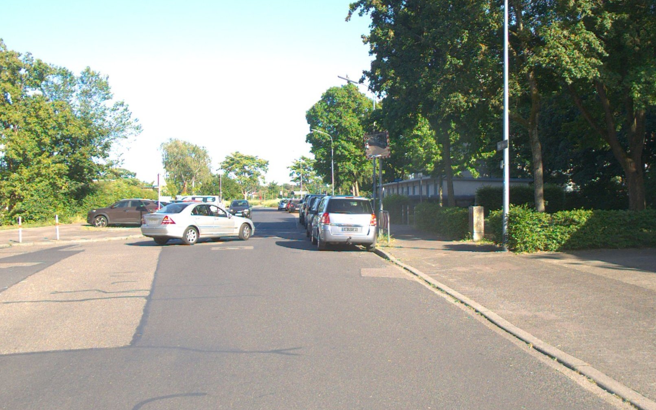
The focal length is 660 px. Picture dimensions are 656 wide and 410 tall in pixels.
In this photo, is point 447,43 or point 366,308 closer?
point 366,308

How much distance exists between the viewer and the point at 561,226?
16538 millimetres

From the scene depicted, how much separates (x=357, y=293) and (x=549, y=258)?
570cm

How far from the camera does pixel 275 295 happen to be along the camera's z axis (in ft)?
31.6

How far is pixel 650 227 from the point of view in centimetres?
1670

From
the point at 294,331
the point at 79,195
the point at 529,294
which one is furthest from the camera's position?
the point at 79,195

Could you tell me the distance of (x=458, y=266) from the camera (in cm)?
1336

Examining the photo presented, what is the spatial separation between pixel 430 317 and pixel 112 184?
45069 mm

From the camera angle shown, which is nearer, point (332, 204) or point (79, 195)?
point (332, 204)

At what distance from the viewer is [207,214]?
23.3 m

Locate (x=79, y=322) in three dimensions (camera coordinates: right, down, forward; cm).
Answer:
(-292, 132, 779)

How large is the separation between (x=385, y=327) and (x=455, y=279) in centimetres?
444

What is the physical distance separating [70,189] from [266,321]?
38681 mm

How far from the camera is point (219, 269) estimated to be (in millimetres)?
12883

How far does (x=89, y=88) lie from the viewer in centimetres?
4482

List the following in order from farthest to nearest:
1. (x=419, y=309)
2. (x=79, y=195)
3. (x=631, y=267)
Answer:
(x=79, y=195) > (x=631, y=267) > (x=419, y=309)

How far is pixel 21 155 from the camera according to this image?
1444 inches

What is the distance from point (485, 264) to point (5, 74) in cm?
3142

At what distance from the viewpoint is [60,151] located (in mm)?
40706

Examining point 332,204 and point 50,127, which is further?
point 50,127

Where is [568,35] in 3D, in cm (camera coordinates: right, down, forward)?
(620, -415, 1680)

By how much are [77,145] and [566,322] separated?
38.7m

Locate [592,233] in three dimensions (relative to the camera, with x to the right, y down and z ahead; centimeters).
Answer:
(673, 68, 1661)
